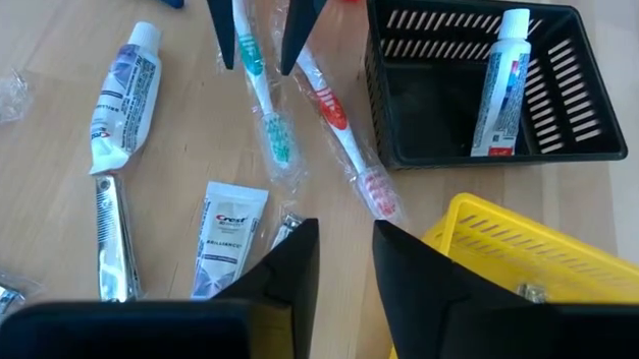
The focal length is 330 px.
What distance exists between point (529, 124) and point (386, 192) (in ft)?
0.454

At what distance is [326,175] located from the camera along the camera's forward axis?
218 millimetres

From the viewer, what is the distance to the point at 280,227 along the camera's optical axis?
0.200m

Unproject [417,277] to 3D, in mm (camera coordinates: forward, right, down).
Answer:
(71, 21, 21)

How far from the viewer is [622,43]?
1.012 ft

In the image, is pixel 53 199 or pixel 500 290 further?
pixel 53 199

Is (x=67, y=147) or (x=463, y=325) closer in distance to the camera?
(x=463, y=325)

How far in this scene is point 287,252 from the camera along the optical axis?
7.9cm

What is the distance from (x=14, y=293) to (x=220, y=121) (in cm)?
14.0

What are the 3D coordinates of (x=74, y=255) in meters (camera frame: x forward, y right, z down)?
(0.178, -0.133, 0.042)

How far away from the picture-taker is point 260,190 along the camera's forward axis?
0.673ft

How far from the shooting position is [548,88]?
24.5 cm

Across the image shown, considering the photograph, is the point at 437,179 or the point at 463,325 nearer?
the point at 463,325

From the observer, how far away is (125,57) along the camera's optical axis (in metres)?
0.190

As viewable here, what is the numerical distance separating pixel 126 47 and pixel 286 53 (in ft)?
0.323

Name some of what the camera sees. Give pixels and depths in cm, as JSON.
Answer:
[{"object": "yellow basket", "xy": [503, 266], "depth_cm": 21.5}, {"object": "Crest tube", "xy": [228, 225], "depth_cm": 19.0}, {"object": "black basket", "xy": [472, 88], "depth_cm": 25.9}]

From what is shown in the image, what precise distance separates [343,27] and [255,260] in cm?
18.5

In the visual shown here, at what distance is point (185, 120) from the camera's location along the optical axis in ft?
0.692
